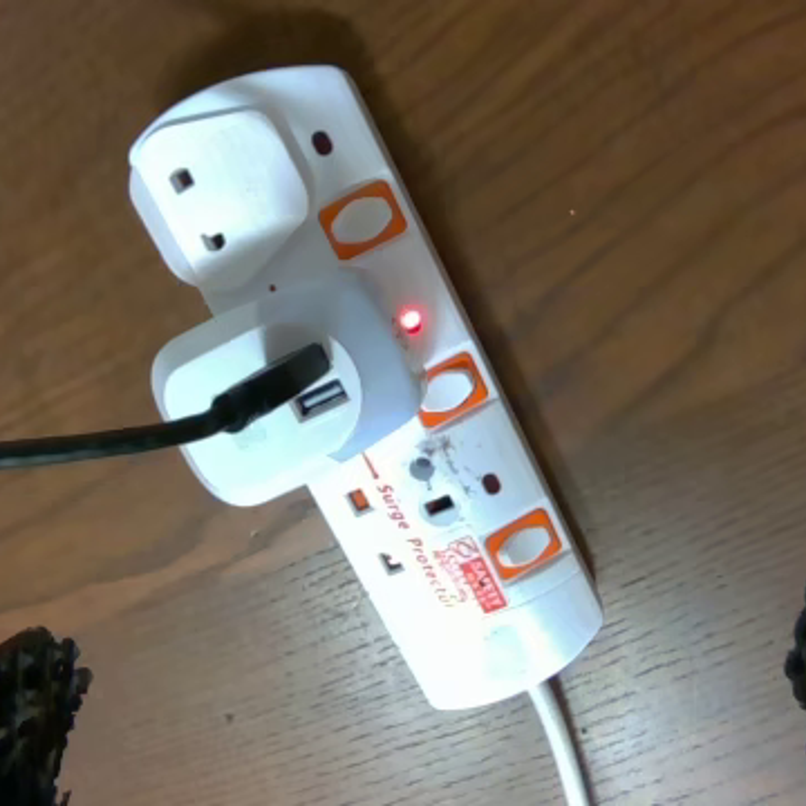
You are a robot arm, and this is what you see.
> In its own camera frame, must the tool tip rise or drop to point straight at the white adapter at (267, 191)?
The answer is up.
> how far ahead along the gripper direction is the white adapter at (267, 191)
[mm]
131 mm ahead.
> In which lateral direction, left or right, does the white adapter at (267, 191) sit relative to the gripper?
Left, that's it.
